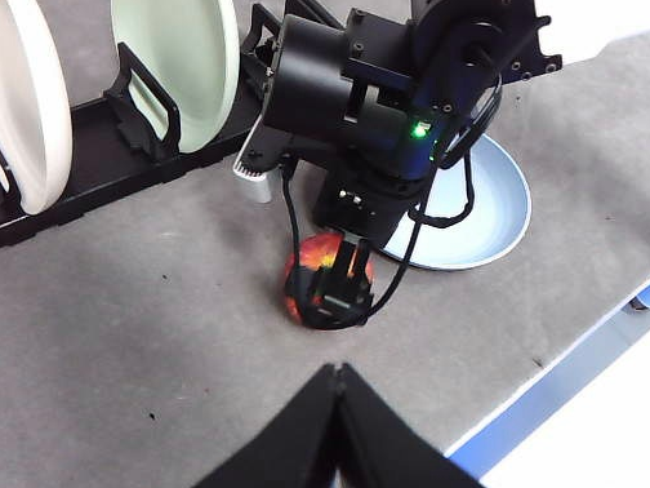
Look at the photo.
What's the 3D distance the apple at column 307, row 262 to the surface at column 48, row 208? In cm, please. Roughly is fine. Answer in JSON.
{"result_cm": 23}
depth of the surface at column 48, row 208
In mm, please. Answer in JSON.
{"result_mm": 501}
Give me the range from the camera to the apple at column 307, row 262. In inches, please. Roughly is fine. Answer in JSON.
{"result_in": 18}
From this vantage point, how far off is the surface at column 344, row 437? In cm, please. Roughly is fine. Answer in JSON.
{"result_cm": 10}
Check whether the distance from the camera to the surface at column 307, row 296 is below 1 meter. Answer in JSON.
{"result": true}
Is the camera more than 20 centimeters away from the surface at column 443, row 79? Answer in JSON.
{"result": true}
